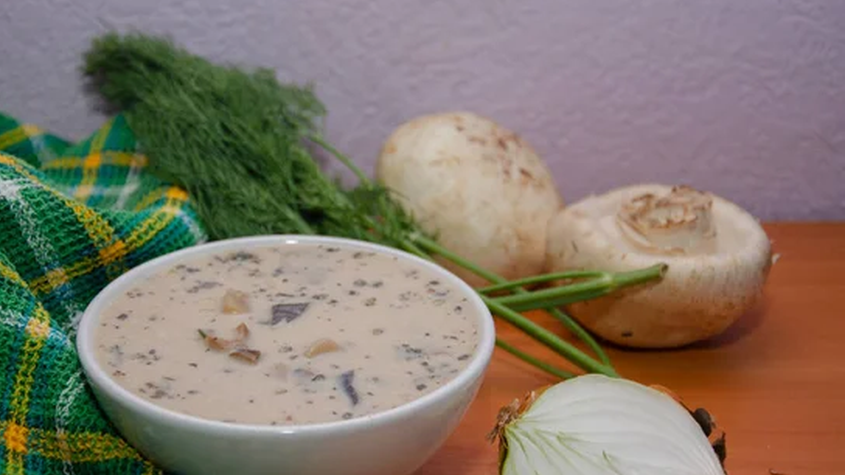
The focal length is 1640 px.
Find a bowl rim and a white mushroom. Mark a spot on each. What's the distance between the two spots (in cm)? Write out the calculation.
Bowl rim: at (271, 430), depth ≈ 45.7 cm
White mushroom: at (673, 239), depth ≈ 61.3 cm
Gap in the image plane ≈ 15.1 cm
Depth gap = 61.3 - 45.7 = 15.6 cm
Straight-line distance = √(gap in the image plane² + depth gap²) = √(15.1² + 15.6²) = 21.7 cm
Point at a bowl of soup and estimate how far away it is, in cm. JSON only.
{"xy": [288, 367], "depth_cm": 49.2}
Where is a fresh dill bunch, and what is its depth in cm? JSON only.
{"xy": [266, 163], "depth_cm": 63.6}
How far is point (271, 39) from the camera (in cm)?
69.7
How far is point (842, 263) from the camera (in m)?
0.701
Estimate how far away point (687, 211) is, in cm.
60.9
